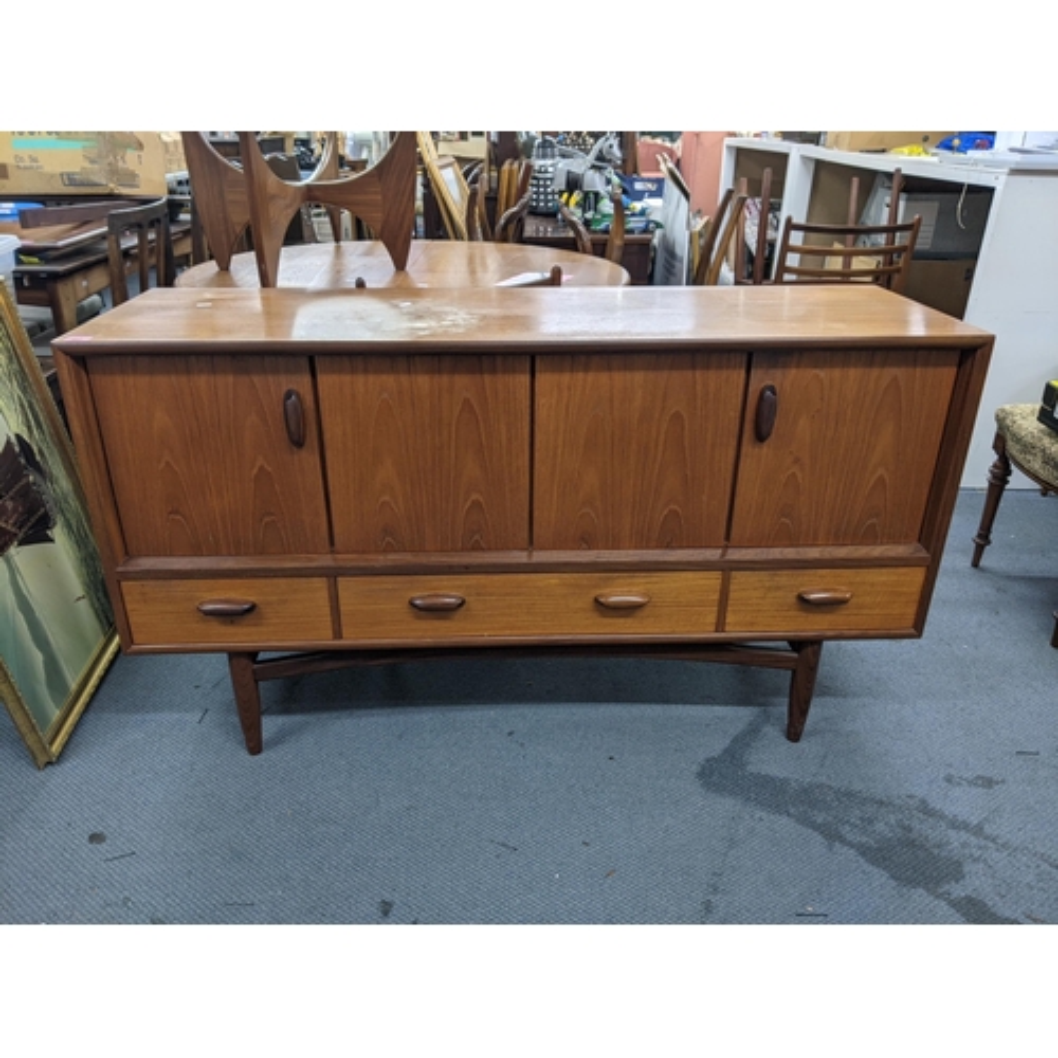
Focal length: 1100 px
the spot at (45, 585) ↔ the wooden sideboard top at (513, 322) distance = 1.15 m.
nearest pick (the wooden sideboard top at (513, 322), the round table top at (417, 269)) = The wooden sideboard top.
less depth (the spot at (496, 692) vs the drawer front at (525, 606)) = The drawer front at (525, 606).
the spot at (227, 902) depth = 1.89 m.
